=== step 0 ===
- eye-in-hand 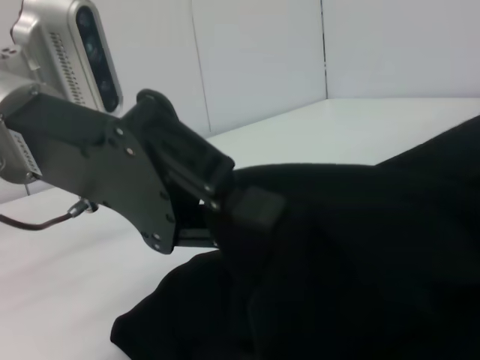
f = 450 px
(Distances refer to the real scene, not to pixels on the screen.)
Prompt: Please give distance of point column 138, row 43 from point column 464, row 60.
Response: around 66.1 cm

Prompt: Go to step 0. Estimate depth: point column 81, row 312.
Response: around 36.8 cm

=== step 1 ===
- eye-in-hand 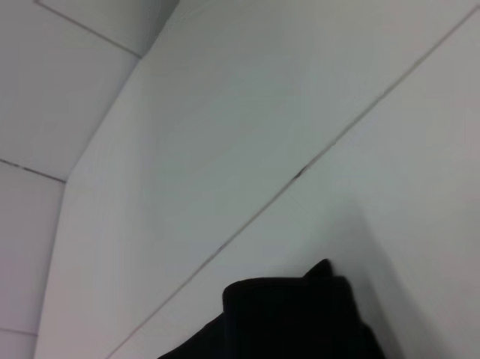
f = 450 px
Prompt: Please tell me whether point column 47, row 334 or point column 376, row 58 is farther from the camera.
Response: point column 47, row 334

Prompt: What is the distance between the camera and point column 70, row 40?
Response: around 87.7 cm

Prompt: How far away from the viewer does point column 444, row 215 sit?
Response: around 24.5 cm

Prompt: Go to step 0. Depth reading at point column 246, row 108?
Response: around 104.0 cm

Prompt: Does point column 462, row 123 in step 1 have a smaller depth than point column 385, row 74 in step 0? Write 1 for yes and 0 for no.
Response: 1

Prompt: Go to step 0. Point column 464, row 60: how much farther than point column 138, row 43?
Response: around 12.6 cm

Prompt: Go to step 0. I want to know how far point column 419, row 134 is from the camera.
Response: around 75.9 cm

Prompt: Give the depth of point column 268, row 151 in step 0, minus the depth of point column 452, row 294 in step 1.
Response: 55.9 cm

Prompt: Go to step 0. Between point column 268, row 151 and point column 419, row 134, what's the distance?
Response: around 25.1 cm

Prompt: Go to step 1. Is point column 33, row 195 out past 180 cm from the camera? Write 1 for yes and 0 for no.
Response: 0

